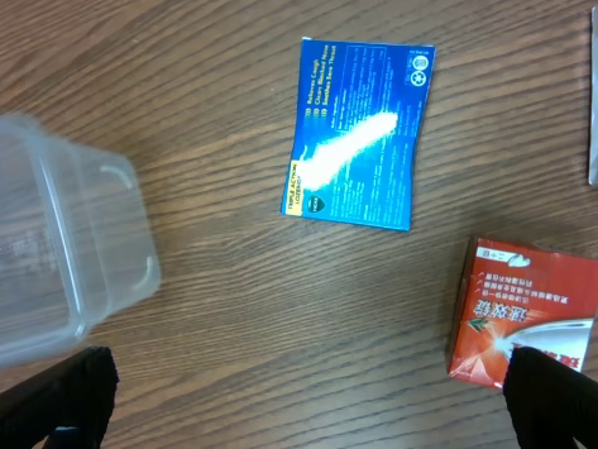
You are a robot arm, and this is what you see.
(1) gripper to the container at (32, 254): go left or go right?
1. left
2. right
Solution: 1
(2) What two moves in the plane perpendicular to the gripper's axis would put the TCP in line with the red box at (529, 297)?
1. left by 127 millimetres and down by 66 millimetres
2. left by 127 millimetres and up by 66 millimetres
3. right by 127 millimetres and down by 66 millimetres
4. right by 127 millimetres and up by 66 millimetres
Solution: 3
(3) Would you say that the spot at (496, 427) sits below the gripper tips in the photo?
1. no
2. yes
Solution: 2
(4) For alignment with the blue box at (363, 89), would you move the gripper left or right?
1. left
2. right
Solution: 2
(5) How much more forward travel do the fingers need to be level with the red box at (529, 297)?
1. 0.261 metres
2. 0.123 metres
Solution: 2
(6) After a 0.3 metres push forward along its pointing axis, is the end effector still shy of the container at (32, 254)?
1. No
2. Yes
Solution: 1
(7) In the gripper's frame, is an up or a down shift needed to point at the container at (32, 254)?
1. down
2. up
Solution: 1
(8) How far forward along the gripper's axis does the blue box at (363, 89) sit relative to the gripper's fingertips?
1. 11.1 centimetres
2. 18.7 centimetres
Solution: 2
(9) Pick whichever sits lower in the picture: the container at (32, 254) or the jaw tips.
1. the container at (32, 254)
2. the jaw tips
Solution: 2
